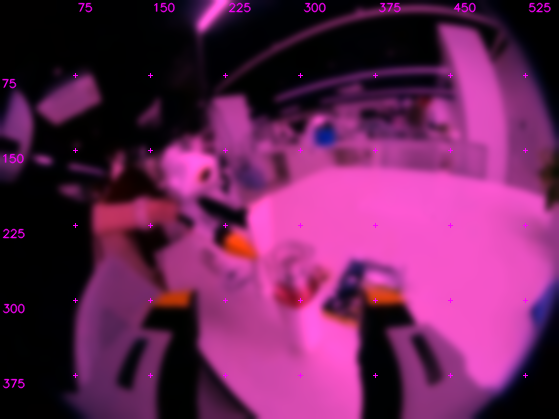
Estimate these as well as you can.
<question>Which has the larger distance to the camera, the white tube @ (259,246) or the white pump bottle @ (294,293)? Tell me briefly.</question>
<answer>Looks like the white tube.</answer>
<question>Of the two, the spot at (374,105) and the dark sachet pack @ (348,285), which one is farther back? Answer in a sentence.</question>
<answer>The spot at (374,105) is farther.</answer>
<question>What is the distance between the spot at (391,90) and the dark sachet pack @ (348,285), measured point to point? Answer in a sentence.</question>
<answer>It's about 5.926 m.</answer>
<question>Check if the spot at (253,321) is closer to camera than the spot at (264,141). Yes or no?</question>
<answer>Yes</answer>
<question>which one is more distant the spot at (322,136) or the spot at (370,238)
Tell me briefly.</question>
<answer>Farther: the spot at (322,136)</answer>
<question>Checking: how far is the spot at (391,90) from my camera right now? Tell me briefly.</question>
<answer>Looks like 3.784 m.</answer>
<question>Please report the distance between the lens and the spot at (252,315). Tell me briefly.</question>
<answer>About 0.275 m from the camera.</answer>
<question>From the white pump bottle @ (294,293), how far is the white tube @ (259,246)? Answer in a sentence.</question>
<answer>It's about 0.105 m.</answer>
